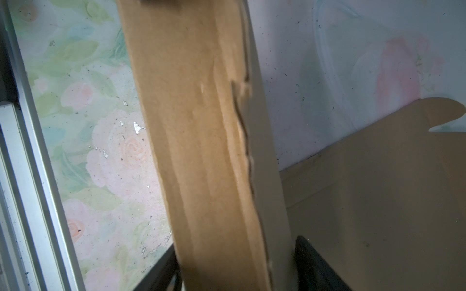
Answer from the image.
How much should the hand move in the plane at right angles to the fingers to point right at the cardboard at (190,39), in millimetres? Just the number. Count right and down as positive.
-17, -95
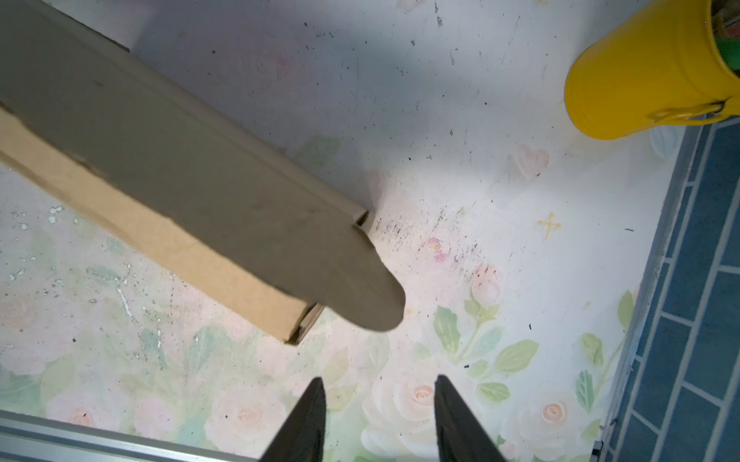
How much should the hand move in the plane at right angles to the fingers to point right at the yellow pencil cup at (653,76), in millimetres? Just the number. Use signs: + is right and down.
207, -104
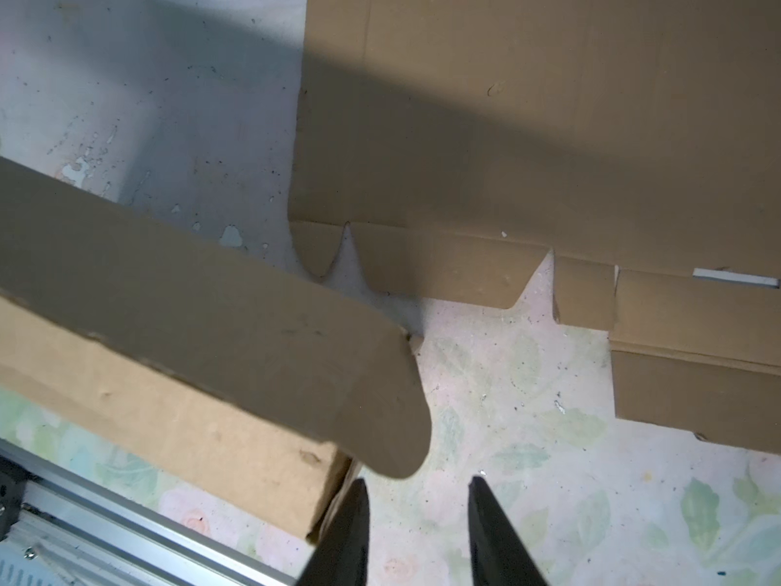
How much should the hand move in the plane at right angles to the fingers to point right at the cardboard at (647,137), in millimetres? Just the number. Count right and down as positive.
172, -82
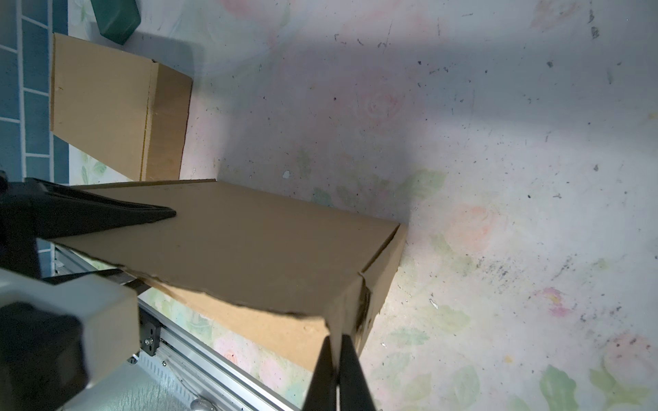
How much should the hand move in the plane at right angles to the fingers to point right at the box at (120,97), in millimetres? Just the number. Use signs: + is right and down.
-309, -79
